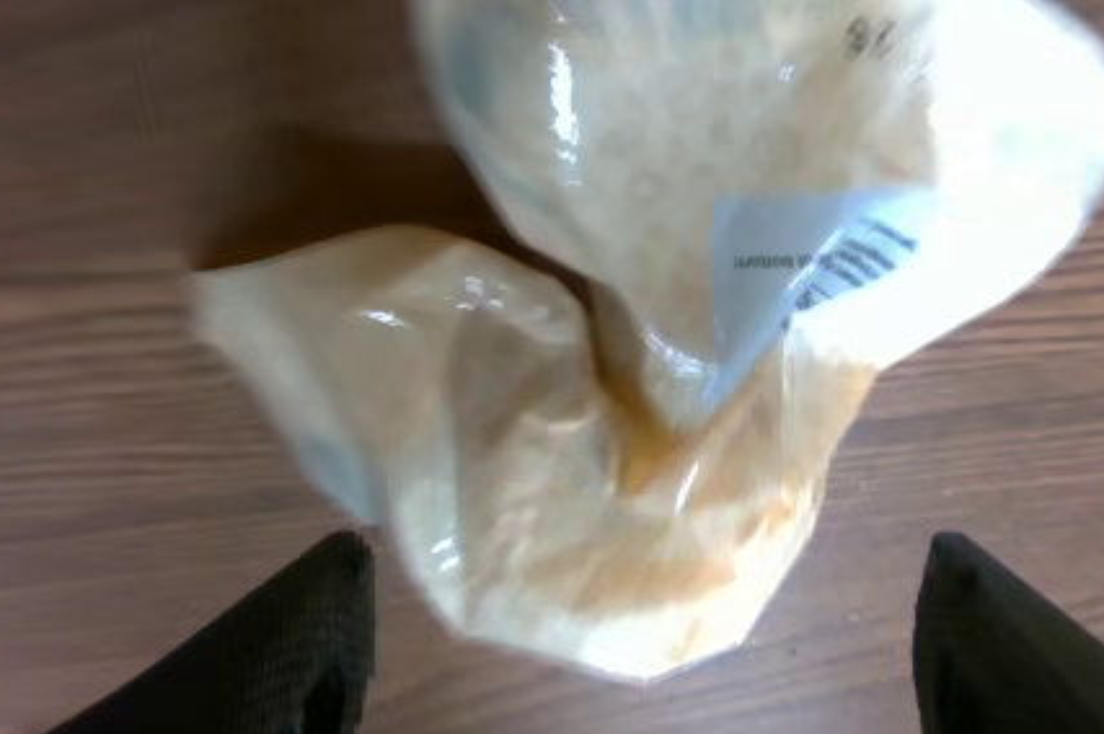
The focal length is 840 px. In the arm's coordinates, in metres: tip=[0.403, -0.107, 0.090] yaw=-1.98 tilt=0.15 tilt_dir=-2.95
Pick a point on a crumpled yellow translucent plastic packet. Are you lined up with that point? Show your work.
Crumpled yellow translucent plastic packet: at (658, 306)
Spot straight below the gripper: (594, 198)
Error right in the image ≈ 0.008 m
Error up in the image ≈ 0.010 m (measured in the arm's xy plane; from this camera angle, the point appears below the landing spot)
Image right, in the arm's axes = (cos(yaw), sin(yaw)) = (cos(-1.98), sin(-1.98)) = (-0.398, -0.917)
Image up, in the arm's axes = (-sin(yaw), cos(yaw)) = (0.917, -0.398)
Move = error right × image right + error up × image up = 0.008 × (-0.398, -0.917) + 0.010 × (0.917, -0.398) = (0.006, -0.011) m
Goal = tip + move = (0.403, -0.107) + (0.006, -0.011) = (0.409, -0.118) m
Length of the move = √(0.006² + (-0.011)²) = 0.013 m
Lined up (within 0.02 m)? 0.013 < 0.02, so yes
